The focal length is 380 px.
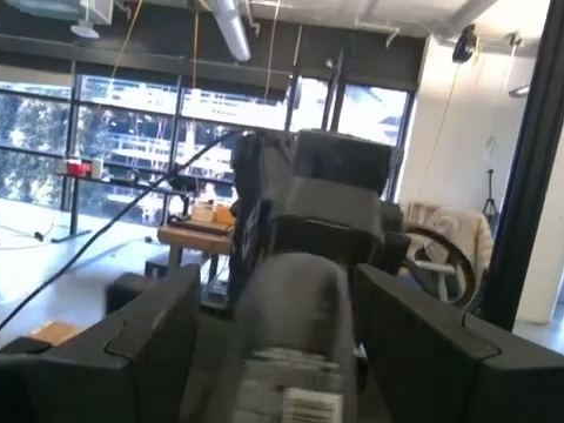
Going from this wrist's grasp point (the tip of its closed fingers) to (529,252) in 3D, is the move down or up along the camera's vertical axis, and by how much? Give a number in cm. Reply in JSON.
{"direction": "down", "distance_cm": 3.3}

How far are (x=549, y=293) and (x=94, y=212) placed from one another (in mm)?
4922

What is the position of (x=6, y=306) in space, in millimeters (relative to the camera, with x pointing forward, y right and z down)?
(2468, -1920, 659)

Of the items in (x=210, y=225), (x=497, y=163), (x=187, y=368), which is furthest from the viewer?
(x=497, y=163)

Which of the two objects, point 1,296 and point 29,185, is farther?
point 29,185

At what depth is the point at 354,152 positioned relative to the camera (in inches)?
8.55

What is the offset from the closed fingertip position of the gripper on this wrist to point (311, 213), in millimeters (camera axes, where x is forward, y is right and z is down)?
(52, 12, -19)

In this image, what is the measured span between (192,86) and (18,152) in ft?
7.803

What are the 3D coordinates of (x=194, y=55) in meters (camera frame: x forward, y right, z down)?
(4.408, -1.033, -1.832)

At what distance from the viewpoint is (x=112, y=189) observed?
14.621 ft

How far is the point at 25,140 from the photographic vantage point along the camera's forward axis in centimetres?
449.8

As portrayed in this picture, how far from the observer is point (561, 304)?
3997 mm

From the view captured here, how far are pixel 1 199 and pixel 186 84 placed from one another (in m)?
2.819

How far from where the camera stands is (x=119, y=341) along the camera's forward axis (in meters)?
0.060

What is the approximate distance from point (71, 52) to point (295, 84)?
274.7cm

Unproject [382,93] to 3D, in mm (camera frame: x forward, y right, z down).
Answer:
(4406, 1119, -1330)

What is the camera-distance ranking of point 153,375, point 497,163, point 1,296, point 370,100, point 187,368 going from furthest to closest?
point 370,100
point 497,163
point 1,296
point 187,368
point 153,375

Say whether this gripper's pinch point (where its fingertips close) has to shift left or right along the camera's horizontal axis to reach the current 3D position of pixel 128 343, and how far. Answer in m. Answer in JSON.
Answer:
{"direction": "left", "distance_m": 0.025}

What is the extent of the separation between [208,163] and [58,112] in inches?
81.94

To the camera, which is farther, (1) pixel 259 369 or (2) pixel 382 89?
(2) pixel 382 89

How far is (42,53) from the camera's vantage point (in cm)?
439.5

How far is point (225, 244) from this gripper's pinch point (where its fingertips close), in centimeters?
173.6

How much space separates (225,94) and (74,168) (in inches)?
75.91

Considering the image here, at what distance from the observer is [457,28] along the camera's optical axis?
3.958m

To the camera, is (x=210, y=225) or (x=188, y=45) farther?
(x=188, y=45)

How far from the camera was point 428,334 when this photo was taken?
0.072m

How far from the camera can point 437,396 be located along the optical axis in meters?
0.070
